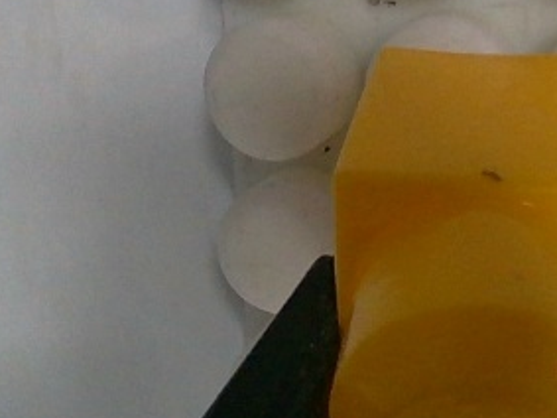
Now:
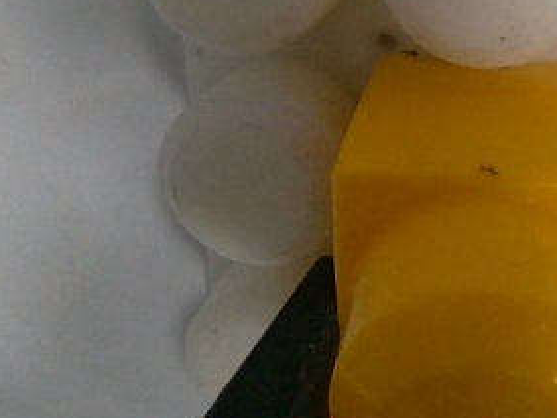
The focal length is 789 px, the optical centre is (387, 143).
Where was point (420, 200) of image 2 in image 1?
moved
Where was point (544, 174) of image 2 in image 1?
moved
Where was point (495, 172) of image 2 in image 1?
moved
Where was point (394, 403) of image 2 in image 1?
moved
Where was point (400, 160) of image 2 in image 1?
moved
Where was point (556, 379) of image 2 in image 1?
moved
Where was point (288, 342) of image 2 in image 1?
on the gripper
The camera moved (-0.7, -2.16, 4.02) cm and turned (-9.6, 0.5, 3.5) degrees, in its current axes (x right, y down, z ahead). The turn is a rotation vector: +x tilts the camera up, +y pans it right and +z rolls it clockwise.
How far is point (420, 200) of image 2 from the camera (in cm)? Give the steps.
In image 1: it moved, so can't triangulate
Depth ≈ 7.5 cm
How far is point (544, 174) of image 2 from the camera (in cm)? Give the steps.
In image 1: it moved, so can't triangulate
Depth ≈ 7.4 cm
